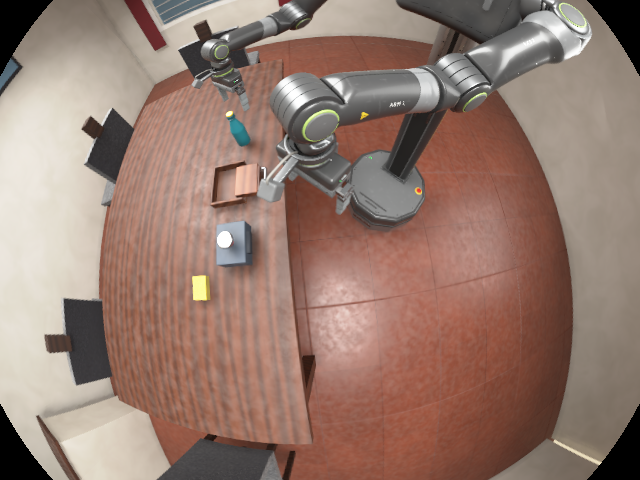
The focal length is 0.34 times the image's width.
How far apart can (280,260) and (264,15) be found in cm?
326.3

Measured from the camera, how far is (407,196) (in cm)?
122.9

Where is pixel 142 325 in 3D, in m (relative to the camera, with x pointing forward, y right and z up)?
(0.620, -0.719, -0.346)

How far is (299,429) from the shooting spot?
0.523 m

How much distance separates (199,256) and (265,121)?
600 millimetres

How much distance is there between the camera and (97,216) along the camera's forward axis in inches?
59.70

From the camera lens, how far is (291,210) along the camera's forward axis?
1519 mm

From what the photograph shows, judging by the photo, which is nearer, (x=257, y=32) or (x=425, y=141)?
(x=257, y=32)

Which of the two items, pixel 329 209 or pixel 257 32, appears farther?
pixel 329 209

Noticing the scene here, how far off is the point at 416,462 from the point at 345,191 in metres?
2.189

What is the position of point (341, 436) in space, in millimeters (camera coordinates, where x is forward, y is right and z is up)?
(1115, 157, -1435)

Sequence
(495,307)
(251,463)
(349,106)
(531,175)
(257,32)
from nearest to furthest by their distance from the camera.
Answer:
1. (349,106)
2. (257,32)
3. (251,463)
4. (495,307)
5. (531,175)

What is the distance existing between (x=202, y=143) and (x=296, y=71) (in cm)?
187.8

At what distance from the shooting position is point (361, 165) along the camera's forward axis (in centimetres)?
129.1

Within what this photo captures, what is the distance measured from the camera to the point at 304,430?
52.2cm

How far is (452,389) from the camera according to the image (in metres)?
1.146

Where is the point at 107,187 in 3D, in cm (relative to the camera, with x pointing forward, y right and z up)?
(111.8, -173.2, 42.8)

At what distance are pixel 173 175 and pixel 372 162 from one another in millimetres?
1128

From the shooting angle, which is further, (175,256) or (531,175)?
(531,175)

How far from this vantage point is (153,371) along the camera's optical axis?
0.575m

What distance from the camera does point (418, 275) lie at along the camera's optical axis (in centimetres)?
137.1

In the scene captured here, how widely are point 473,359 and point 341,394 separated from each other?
1041 millimetres

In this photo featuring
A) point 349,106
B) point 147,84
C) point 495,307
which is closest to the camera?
point 349,106
